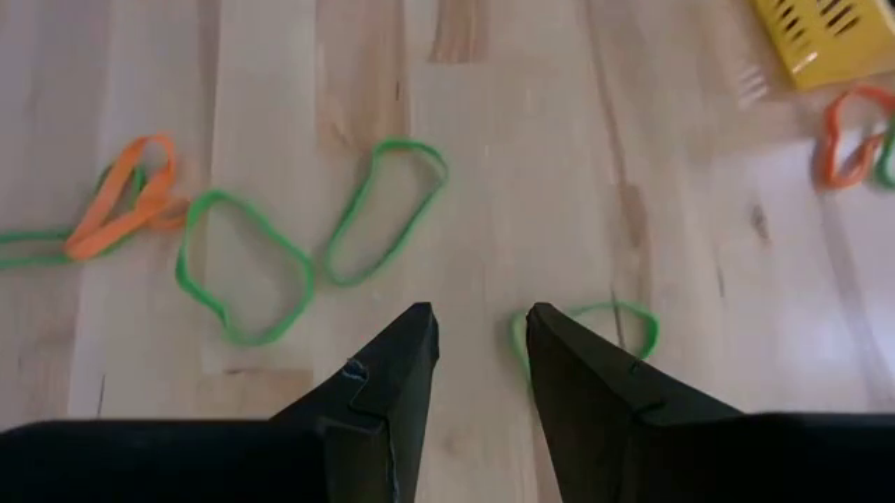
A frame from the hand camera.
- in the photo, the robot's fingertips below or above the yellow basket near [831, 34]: below
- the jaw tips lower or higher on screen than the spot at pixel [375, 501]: higher
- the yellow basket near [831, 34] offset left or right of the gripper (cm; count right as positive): 17
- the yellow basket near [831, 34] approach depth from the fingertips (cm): 14
